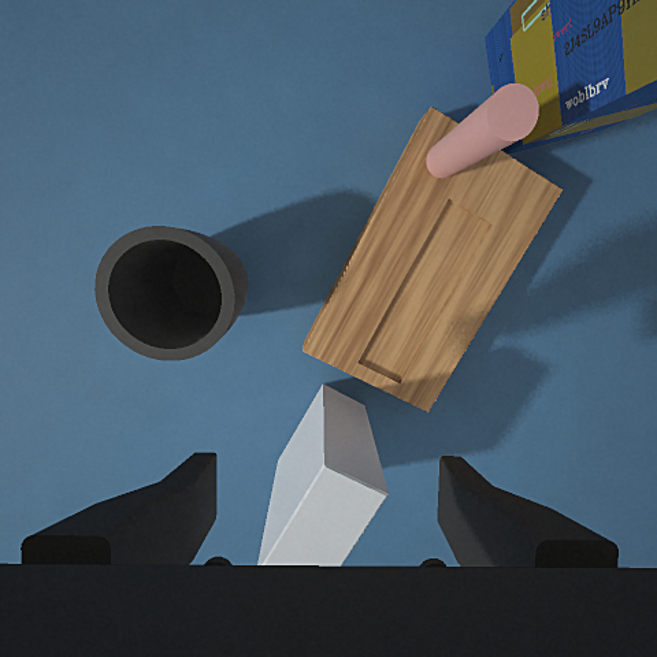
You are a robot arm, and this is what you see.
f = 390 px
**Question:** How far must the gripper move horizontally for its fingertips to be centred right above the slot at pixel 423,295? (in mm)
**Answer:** 65 millimetres

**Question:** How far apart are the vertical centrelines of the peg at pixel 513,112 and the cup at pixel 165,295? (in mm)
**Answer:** 122 millimetres

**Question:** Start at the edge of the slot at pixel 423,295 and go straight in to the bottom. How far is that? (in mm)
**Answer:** 3 millimetres

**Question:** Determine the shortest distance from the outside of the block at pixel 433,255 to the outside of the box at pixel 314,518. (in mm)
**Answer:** 17 millimetres

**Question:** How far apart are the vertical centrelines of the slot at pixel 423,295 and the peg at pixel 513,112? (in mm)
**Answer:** 60 millimetres

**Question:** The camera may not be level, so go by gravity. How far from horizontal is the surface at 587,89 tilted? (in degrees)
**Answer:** 90°

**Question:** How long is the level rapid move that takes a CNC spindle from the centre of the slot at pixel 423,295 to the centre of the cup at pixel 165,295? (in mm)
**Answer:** 104 millimetres

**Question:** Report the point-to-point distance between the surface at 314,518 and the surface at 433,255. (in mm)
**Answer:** 122 millimetres

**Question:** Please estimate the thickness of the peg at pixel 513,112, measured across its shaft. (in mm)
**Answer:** 15 millimetres

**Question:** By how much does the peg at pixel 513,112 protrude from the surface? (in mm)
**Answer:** 63 millimetres

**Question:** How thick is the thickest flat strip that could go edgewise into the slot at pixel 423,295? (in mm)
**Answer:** 24 millimetres

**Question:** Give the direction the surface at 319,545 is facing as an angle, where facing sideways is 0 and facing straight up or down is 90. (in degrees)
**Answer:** 90°

